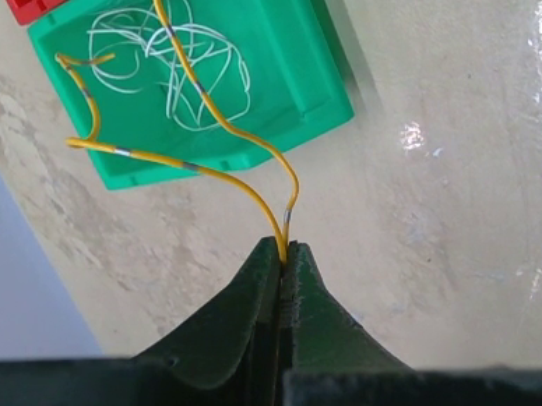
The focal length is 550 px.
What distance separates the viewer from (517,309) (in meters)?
0.335

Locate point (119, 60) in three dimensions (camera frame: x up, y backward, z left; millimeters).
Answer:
(99, -379, 104)

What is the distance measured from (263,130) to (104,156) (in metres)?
0.124

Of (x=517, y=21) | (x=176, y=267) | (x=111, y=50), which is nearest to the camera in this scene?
(x=517, y=21)

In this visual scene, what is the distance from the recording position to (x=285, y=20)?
28.0 cm

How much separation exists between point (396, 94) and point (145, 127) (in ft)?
0.605

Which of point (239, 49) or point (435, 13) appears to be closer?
point (435, 13)

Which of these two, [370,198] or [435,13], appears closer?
[435,13]

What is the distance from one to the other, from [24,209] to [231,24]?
44.8cm

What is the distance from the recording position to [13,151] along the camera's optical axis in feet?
2.046

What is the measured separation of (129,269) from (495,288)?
0.397 m

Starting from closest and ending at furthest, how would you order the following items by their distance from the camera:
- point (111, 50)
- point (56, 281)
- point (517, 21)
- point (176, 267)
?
1. point (517, 21)
2. point (111, 50)
3. point (176, 267)
4. point (56, 281)

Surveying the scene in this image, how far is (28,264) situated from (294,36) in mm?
575

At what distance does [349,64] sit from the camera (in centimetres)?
31.6

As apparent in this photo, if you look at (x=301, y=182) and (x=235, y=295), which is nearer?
(x=235, y=295)

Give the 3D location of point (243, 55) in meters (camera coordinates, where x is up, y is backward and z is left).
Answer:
(0.098, -0.356, 0.018)

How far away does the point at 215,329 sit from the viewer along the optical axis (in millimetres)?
89

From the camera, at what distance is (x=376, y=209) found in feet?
1.184

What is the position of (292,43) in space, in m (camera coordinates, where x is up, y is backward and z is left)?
(0.085, -0.285, -0.012)

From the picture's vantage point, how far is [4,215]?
0.707 metres

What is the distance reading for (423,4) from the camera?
272mm

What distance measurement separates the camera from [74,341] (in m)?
0.775

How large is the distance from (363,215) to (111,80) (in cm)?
19.7
